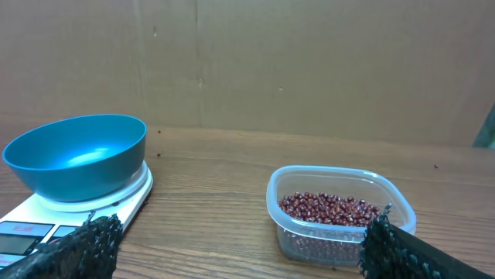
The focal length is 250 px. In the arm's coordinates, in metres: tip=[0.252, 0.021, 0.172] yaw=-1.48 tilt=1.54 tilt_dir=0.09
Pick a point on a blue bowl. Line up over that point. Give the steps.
Blue bowl: pixel (83, 173)
Where the gripper would land: below the image
Error right in the image ≈ -0.185 m
Error up in the image ≈ 0.165 m
Image right, in the arm's axes = (cos(yaw), sin(yaw)) = (cos(-1.48), sin(-1.48)) = (0.091, -0.996)
Image up, in the arm's axes = (-sin(yaw), cos(yaw)) = (0.996, 0.091)
Move = error right · image right + error up · image up = -0.185 · (0.091, -0.996) + 0.165 · (0.996, 0.091) = (0.148, 0.199) m
Goal = tip + move = (0.252, 0.021) + (0.148, 0.199) = (0.400, 0.220) m
Distance to move = √(0.148² + 0.199²) = 0.248 m
Lined up before the move (within 0.02 m)? 0.248 ≥ 0.02, so no
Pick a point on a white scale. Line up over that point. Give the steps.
White scale: pixel (43, 219)
Where the gripper would land: below the image
Error right in the image ≈ -0.247 m
Error up in the image ≈ 0.161 m
Image right, in the arm's axes = (cos(yaw), sin(yaw)) = (cos(-1.48), sin(-1.48)) = (0.091, -0.996)
Image up, in the arm's axes = (-sin(yaw), cos(yaw)) = (0.996, 0.091)
Move = error right · image right + error up · image up = -0.247 · (0.091, -0.996) + 0.161 · (0.996, 0.091) = (0.138, 0.261) m
Goal = tip + move = (0.252, 0.021) + (0.138, 0.261) = (0.390, 0.282) m
Distance to move = √(0.138² + 0.261²) = 0.295 m
Lined up before the move (within 0.02 m)? 0.295 ≥ 0.02, so no
